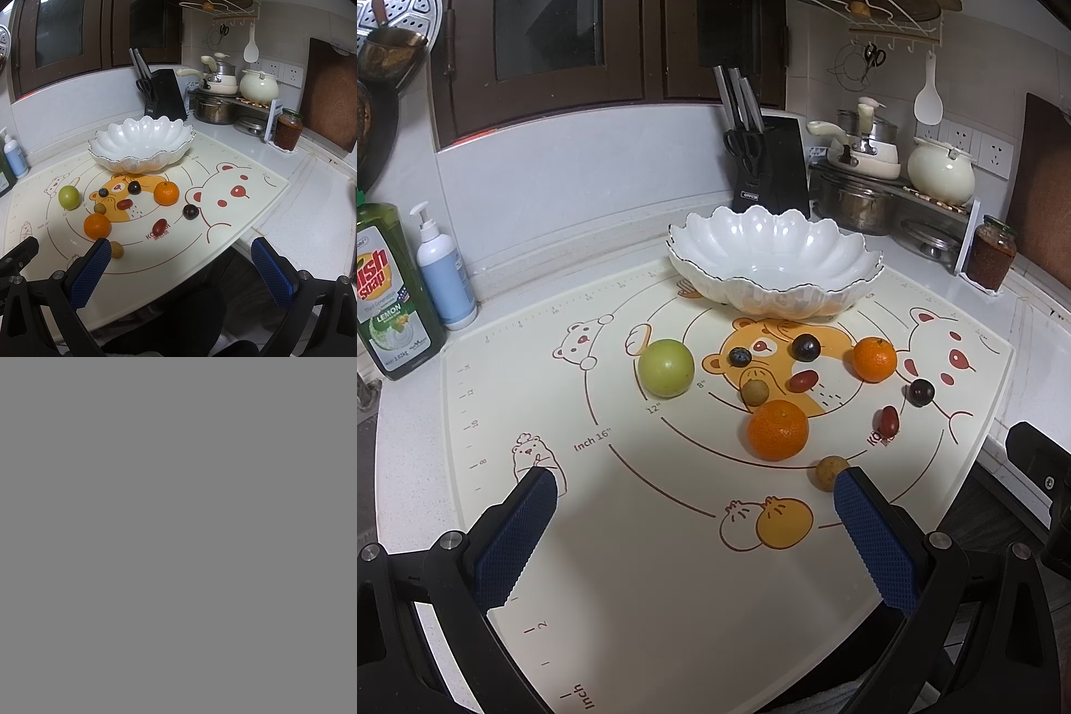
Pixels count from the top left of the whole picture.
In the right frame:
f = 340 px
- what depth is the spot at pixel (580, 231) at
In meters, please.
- About 0.497 meters
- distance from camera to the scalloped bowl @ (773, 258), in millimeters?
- About 503 millimeters
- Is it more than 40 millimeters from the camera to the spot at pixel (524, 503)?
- Yes
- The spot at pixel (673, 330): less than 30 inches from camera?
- Yes
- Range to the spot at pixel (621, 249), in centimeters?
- About 55.0 centimeters
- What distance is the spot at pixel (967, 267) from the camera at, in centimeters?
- About 55.0 centimeters
